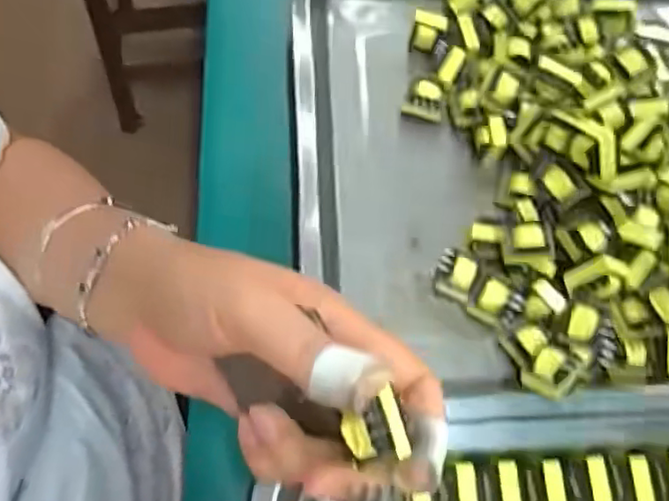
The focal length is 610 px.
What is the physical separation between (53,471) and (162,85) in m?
1.065

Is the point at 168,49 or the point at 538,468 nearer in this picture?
the point at 538,468

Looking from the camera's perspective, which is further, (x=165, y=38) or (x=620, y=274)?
(x=165, y=38)

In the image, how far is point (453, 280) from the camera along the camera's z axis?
1.051 ft

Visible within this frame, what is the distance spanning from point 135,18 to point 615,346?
1060 mm

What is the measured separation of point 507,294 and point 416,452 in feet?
0.467

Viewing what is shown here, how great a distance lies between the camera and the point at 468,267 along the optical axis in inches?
12.69

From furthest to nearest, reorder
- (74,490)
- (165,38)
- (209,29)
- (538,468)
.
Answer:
(165,38) > (209,29) > (74,490) > (538,468)

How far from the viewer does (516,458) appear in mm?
283

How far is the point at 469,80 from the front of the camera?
36.6 centimetres

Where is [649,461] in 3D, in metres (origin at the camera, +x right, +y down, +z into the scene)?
(0.147, 0.098, 0.285)

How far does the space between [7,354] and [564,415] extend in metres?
0.268

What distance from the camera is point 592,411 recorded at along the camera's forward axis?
11.50 inches

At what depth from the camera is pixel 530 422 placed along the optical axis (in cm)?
29.0

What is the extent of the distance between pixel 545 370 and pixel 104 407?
26.3 cm

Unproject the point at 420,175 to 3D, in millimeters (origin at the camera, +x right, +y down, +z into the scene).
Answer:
(51, -44, 362)

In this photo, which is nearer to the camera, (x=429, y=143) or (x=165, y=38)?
(x=429, y=143)

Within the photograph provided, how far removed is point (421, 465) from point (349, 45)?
278mm

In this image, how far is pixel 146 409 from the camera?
1.361 feet

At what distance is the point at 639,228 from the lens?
0.288 metres

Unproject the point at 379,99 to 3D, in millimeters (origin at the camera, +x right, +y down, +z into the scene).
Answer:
(28, -94, 382)

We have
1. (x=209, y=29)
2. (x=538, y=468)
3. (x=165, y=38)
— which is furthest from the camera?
(x=165, y=38)

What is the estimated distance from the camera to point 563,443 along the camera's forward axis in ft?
0.936
